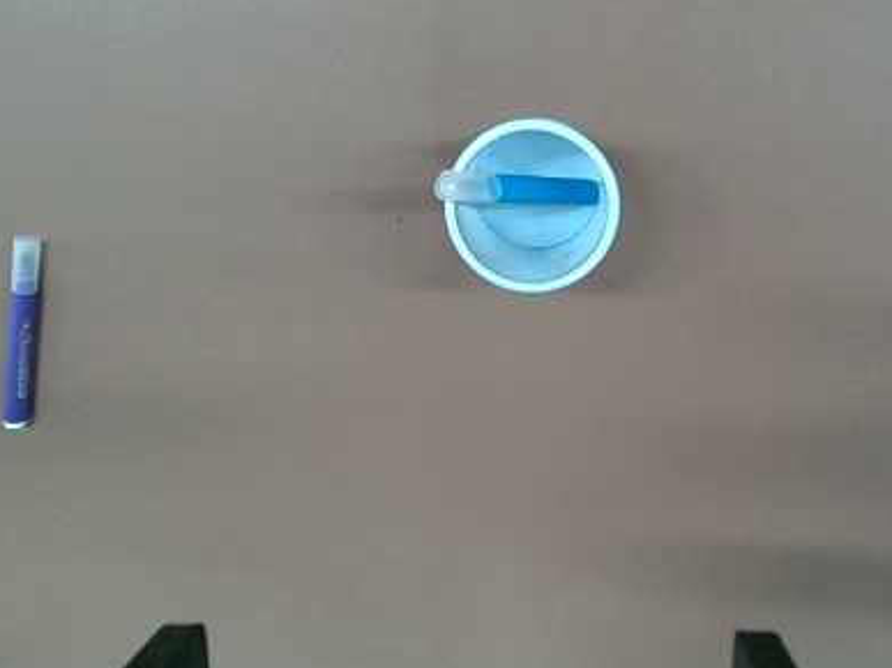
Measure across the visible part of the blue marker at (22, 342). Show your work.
Physical size ≈ 12.8 cm
Edge pixels: (18, 427), (28, 239)
Apparent size = √((28 − 18)² + (427 − 239)²) = 188 px
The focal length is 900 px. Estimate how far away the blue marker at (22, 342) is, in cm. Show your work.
Depth = focal length × physical size / apparent size = 900 × 12.8 / 188 = 61.3 cm
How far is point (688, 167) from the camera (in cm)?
55.0
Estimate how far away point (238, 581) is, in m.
0.64
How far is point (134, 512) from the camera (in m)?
0.62
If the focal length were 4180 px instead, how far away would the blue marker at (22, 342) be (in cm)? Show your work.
Depth = focal length × physical size / apparent size = 4180 × 12.8 / 188 = 284.6 cm
